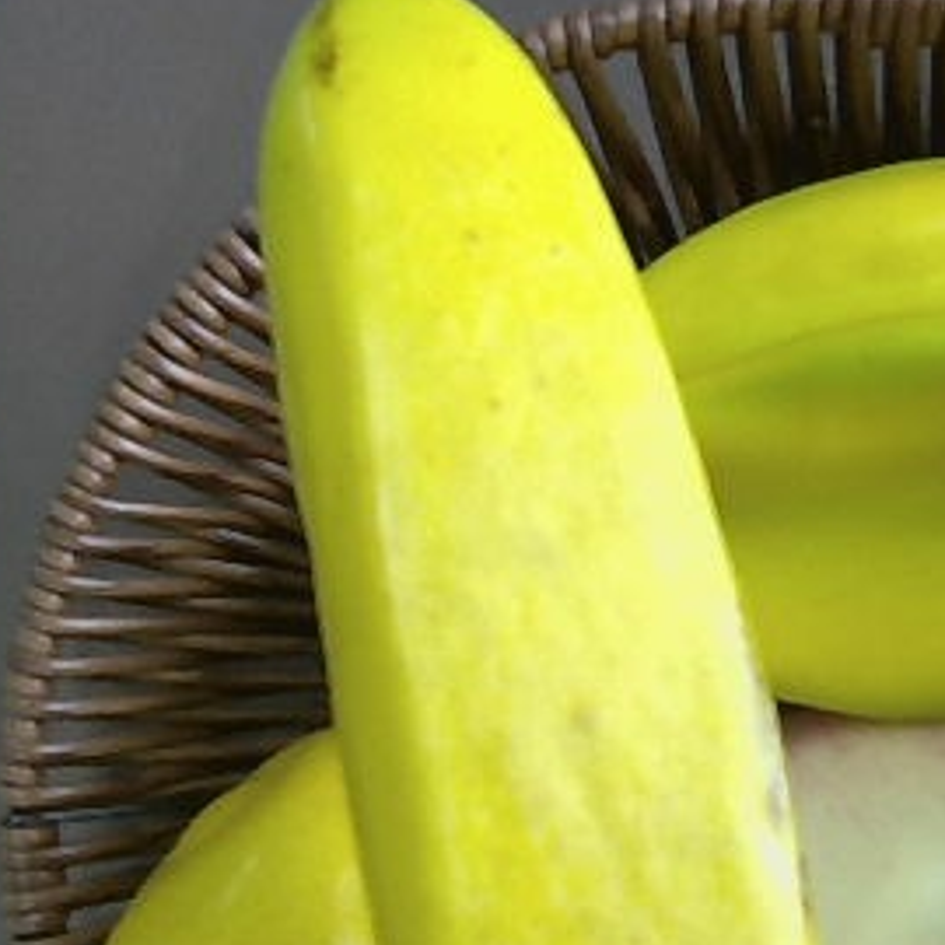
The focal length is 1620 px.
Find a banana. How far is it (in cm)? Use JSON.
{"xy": [561, 747], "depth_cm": 10.8}
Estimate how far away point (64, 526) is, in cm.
23.4
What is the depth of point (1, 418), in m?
0.283
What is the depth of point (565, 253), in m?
0.119
